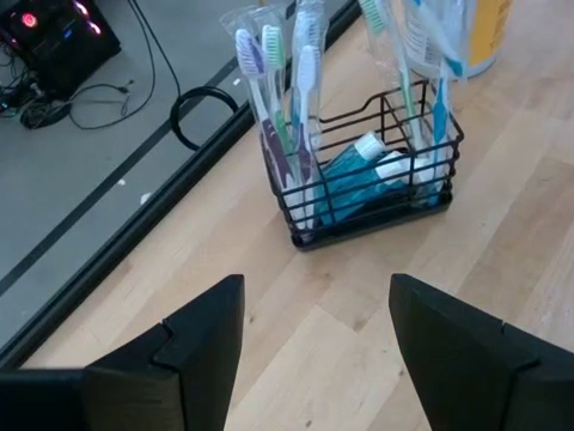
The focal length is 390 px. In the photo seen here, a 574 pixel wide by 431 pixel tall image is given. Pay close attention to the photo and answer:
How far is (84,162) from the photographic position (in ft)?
5.932

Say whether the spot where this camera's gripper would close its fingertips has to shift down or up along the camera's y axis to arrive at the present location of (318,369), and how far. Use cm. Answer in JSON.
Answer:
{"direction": "down", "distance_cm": 10.8}

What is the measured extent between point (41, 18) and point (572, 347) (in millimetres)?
2419

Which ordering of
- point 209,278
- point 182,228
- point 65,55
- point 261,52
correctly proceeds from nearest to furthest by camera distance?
1. point 261,52
2. point 209,278
3. point 182,228
4. point 65,55

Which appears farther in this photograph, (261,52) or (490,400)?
(261,52)

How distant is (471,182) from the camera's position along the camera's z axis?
0.381 m

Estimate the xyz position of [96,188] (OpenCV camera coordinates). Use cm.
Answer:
(-84.9, -12.0, 169.9)

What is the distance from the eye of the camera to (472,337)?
0.069 meters

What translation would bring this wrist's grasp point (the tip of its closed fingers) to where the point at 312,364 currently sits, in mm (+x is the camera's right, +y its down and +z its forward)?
(14, 106, 216)

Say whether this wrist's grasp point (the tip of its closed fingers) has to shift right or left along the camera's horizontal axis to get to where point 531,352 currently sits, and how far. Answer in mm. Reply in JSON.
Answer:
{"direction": "right", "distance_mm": 32}

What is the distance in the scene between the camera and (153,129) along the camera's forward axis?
180.5cm

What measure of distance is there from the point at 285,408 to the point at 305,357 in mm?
44

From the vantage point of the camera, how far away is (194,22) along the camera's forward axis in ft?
7.209

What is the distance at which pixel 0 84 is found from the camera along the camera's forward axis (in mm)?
2222

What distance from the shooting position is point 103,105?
1997 mm

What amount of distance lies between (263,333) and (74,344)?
0.650 feet

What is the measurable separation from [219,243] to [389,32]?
0.826 ft

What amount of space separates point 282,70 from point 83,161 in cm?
180.7

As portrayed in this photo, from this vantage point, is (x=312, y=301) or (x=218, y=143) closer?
(x=312, y=301)

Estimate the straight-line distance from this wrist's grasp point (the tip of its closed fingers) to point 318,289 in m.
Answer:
0.255

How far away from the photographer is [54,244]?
158.8 cm

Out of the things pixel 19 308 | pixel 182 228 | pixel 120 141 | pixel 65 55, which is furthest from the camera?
pixel 65 55

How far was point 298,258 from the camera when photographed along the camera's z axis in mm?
380

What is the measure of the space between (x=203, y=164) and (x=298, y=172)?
181 mm

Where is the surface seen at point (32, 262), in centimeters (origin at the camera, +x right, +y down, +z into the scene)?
(-105.3, 19.6, 156.8)

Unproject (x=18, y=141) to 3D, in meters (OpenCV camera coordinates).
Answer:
(-1.427, -0.391, 2.014)
